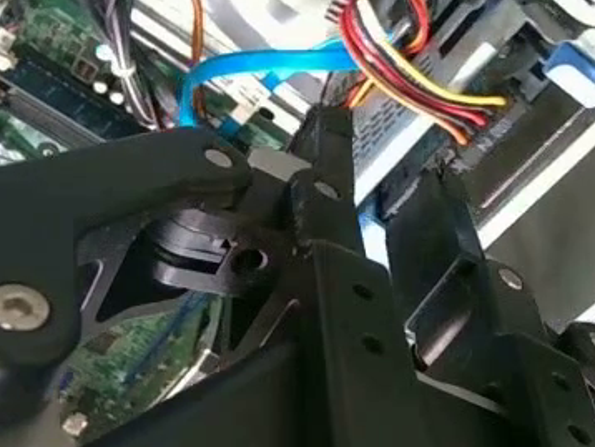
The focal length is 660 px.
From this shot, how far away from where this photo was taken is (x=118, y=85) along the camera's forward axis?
0.326m

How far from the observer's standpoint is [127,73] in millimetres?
258

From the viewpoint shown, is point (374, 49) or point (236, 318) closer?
point (236, 318)

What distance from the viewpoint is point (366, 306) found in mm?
86

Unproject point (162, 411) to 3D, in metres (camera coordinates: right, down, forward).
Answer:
(-0.014, 0.020, 0.070)

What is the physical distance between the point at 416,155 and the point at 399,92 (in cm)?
2.5

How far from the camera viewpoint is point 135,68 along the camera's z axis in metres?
0.262

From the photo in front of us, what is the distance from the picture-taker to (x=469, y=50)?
0.187m

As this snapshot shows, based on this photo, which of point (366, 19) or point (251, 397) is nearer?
point (251, 397)

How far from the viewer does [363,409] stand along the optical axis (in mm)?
70

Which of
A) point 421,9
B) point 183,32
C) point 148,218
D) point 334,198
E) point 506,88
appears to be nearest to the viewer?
point 148,218

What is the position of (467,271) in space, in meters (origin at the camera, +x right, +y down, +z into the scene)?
(0.031, 0.009, 0.120)

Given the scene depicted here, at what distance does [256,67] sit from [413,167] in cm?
6.4

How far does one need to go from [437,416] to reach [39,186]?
0.058 meters

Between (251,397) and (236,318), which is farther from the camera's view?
(236,318)

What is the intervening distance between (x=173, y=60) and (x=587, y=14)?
229 millimetres

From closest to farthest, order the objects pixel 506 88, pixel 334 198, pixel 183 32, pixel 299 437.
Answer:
pixel 299 437 < pixel 334 198 < pixel 506 88 < pixel 183 32

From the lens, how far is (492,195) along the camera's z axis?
0.651ft

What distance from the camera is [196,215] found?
0.101m

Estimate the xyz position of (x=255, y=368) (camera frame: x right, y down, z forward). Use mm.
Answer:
(-5, 17, 79)

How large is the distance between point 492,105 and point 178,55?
7.90 inches

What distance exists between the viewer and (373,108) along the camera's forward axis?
247 mm

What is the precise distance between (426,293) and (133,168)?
60 millimetres
